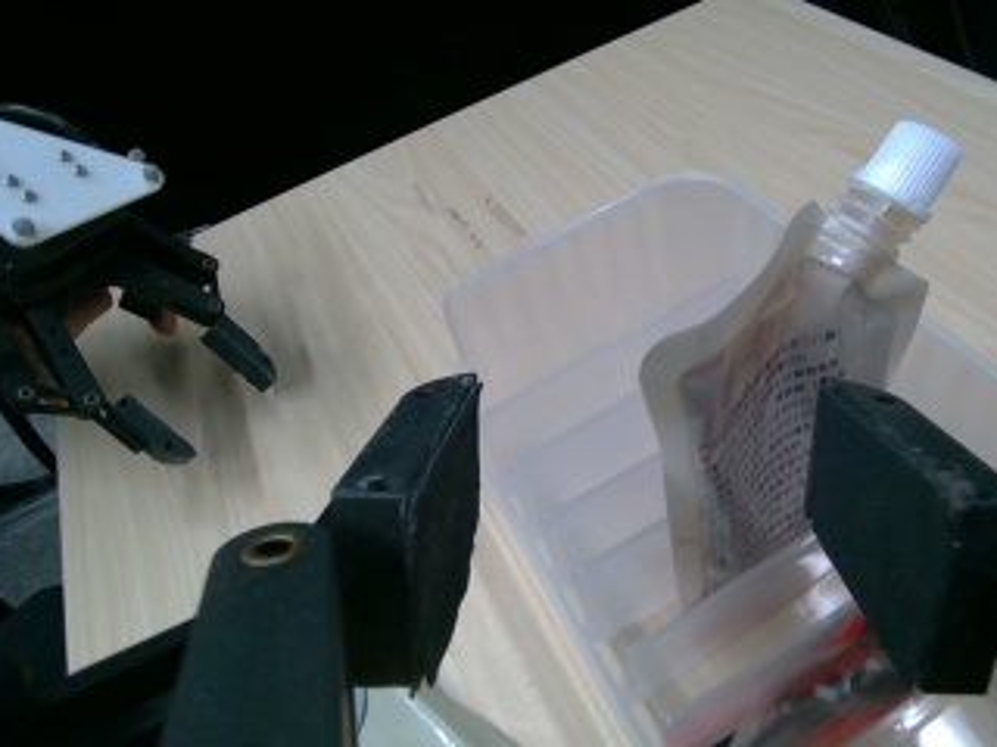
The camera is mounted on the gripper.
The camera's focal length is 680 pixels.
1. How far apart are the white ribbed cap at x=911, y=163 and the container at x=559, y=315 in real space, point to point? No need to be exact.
16cm
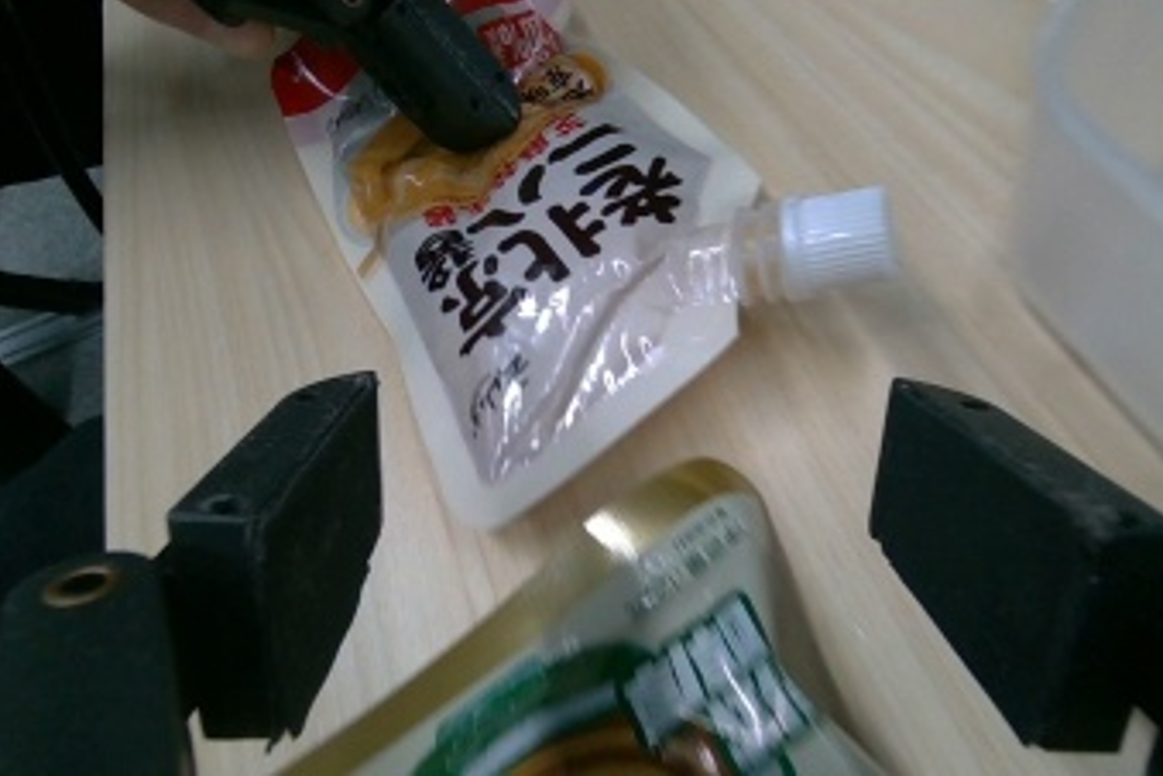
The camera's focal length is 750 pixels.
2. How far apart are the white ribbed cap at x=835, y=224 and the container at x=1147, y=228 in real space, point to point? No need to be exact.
4cm
